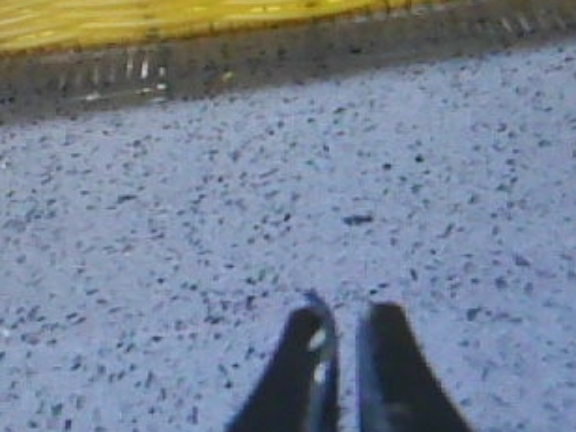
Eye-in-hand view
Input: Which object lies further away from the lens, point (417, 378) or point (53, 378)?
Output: Point (53, 378)
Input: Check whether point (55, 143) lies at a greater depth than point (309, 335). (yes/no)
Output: Yes
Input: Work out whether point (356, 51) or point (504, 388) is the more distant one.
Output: Point (356, 51)
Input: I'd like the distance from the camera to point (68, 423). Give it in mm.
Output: 170 mm
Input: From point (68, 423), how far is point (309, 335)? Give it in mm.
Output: 80 mm
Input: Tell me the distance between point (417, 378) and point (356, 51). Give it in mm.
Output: 160 mm
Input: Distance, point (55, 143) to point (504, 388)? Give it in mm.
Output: 129 mm
